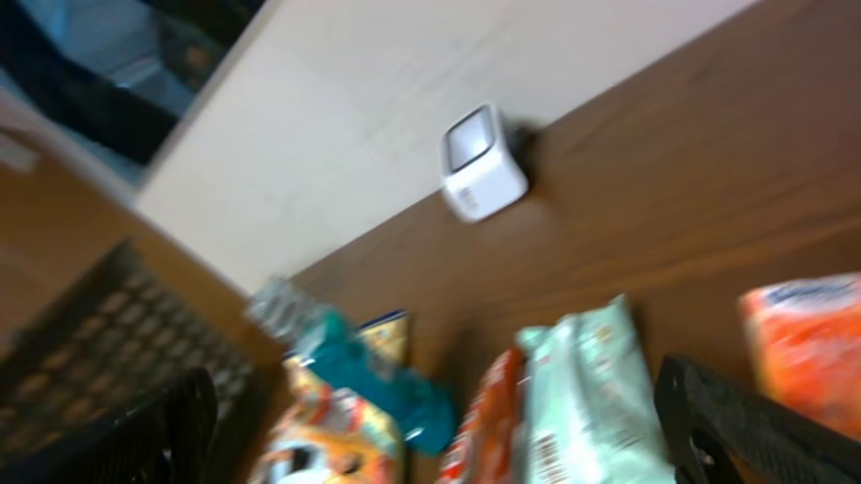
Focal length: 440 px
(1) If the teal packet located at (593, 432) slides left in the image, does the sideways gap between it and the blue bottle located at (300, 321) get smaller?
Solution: Yes
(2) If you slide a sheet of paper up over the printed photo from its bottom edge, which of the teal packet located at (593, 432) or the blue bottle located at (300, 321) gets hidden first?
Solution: The teal packet
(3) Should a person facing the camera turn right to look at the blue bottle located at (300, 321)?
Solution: Yes
